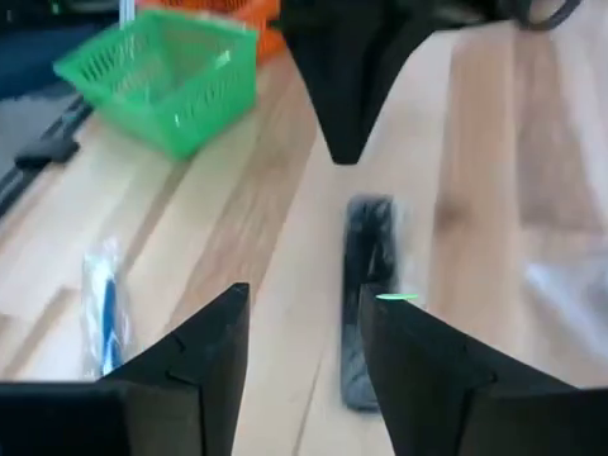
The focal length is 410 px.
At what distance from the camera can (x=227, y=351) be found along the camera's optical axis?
0.241 ft

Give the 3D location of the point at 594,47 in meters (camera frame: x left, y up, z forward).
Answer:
(-0.215, 0.134, 0.326)

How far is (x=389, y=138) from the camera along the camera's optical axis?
29.9 centimetres

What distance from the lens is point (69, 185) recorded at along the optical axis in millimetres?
324

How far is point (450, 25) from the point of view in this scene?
0.20 meters

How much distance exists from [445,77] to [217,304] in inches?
12.11

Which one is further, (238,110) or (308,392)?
(238,110)

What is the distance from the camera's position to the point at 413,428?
77mm

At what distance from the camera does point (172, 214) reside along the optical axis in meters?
0.28

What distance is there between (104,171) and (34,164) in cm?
8.1

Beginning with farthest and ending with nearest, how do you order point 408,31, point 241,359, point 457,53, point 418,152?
point 457,53
point 418,152
point 408,31
point 241,359

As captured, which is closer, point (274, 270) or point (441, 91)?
point (274, 270)

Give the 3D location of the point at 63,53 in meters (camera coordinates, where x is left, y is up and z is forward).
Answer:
(0.767, 0.558, 1.244)

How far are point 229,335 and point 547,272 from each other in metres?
0.20

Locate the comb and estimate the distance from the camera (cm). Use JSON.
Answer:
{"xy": [370, 247], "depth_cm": 24.2}

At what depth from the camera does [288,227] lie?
0.854ft

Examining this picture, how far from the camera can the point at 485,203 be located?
25.0 cm

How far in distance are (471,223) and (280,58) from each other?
9.95 inches
